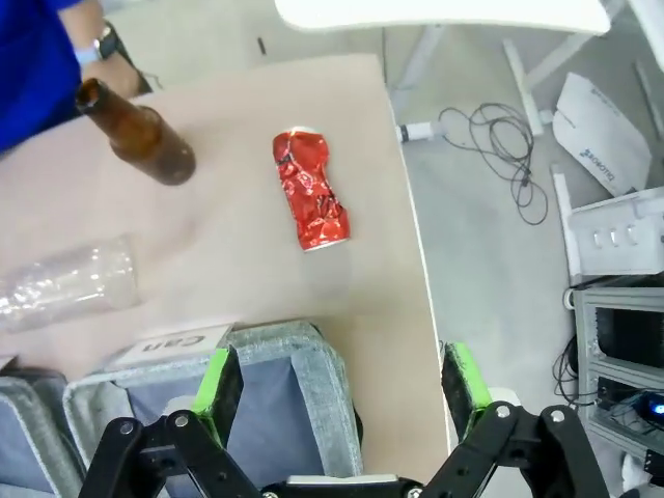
How wide is the crushed red can near [301, 150] from the gripper's point of view?
Answer:
Close to 0.044 m.
Next: overall length of the crushed red can near [301, 150].
Answer:
It's 0.122 m long.
How far does the camera sit from the crushed red can near [301, 150]?
Answer:
0.361 m.
